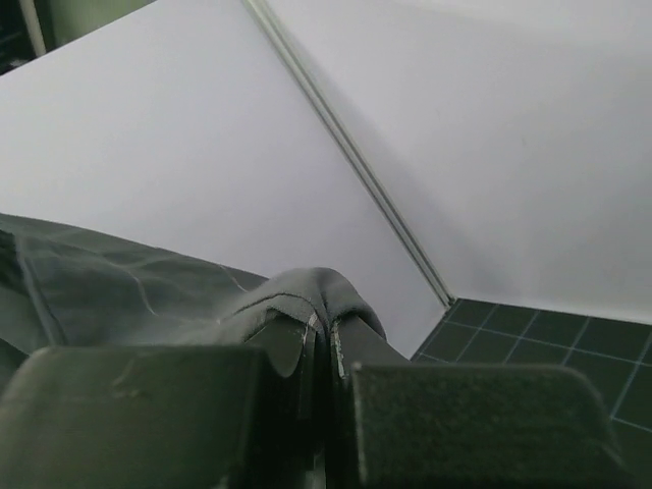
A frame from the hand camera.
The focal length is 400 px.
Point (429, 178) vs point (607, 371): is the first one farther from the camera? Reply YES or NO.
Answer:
YES
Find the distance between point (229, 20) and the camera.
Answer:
~82.0 centimeters
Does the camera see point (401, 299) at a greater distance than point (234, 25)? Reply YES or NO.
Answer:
YES
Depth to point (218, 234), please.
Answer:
~80.2 centimeters
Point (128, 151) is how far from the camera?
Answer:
~72.7 centimeters
